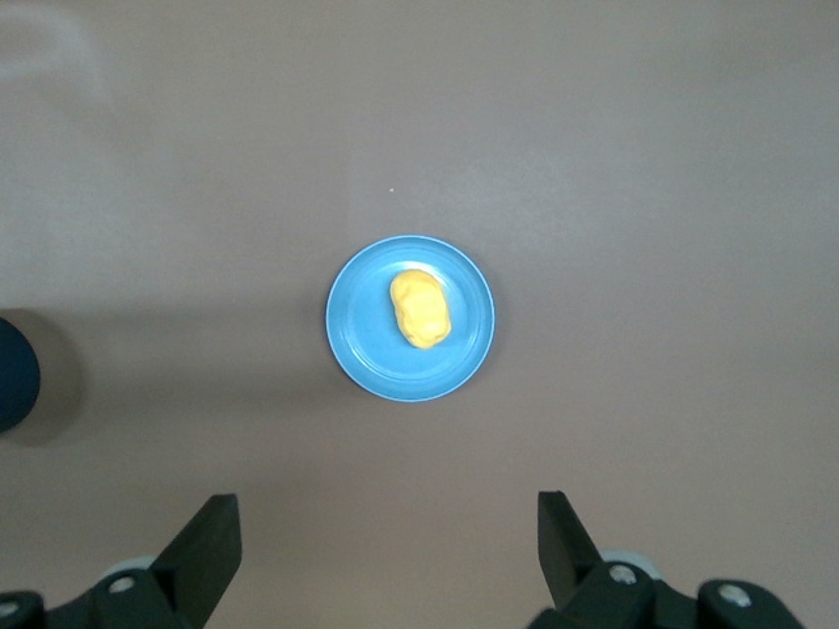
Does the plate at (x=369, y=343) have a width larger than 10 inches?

no

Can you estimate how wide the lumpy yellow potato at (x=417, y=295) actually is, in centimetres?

5.8 centimetres

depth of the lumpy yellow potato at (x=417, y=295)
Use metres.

0.565 metres

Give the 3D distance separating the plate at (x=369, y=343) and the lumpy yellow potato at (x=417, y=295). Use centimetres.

9.7 centimetres

